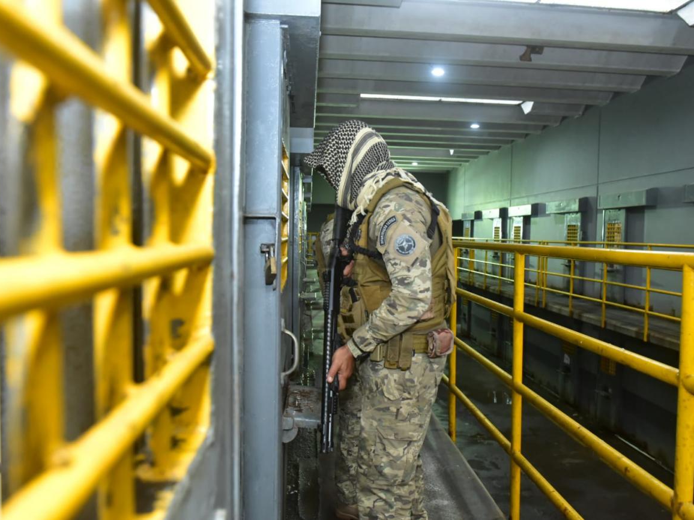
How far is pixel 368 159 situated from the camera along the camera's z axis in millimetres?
2439

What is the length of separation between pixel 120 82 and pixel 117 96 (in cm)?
2

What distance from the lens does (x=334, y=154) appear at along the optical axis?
2.54 m

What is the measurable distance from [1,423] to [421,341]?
1.86 m

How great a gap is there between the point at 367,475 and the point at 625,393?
6612 mm

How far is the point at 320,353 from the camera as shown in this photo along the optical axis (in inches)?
258

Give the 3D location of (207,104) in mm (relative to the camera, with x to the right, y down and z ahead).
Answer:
(-269, -301, 959)

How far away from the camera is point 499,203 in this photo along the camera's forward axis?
1336 cm

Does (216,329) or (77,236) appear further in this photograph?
(216,329)

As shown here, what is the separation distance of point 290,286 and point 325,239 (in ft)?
3.00

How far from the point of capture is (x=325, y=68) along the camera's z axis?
22.5ft

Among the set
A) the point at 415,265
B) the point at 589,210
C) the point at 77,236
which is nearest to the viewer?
the point at 77,236

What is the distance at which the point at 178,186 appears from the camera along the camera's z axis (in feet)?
3.04

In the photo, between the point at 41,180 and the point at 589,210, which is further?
the point at 589,210

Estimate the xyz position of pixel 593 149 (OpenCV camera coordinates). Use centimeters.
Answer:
(454, -203, 888)

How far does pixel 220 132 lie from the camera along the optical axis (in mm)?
1023

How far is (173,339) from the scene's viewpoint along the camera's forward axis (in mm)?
886

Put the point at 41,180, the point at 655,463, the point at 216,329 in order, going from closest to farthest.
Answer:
the point at 41,180 → the point at 216,329 → the point at 655,463

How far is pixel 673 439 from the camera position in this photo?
6170mm

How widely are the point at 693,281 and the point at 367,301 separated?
1320 millimetres

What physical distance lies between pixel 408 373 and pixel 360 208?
0.78 m

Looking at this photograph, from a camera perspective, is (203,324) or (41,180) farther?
(203,324)

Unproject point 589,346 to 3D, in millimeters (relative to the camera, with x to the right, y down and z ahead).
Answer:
(891, 319, 1770)
